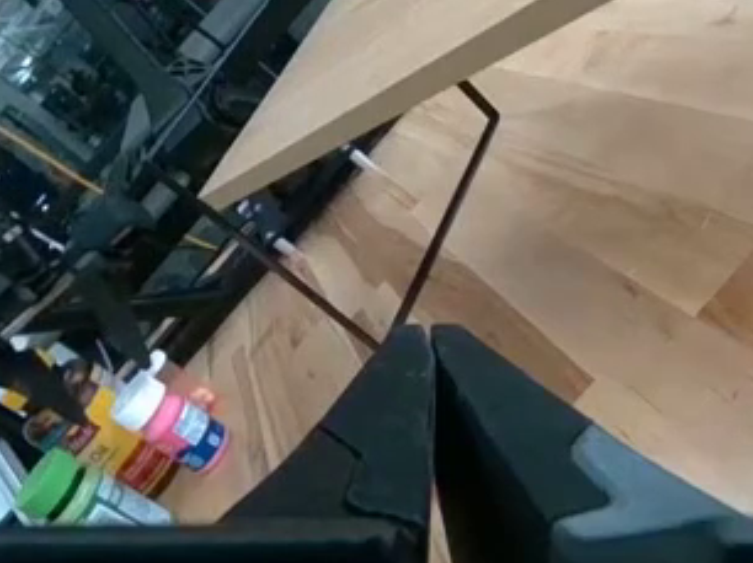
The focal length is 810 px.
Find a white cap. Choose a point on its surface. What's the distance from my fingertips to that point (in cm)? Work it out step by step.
Where the fingertips would meet: at (442, 358), depth ≈ 10.9 cm
White cap: at (141, 399), depth ≈ 55.9 cm
Forward = object depth − fingertip depth = 55.9 − 10.9 = 45.0 cm
Right of the fingertips ≈ -16.6 cm
Down from the fingertips ≈ 10.6 cm
Straight-line distance = √(forward² + right² + down²) = √(45.0² + (-16.6)² + 10.6²) = 49.1 cm
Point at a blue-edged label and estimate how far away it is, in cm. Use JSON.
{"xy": [195, 456], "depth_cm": 57.3}
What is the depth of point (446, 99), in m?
0.673
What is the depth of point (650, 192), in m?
0.379
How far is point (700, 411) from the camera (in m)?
0.280
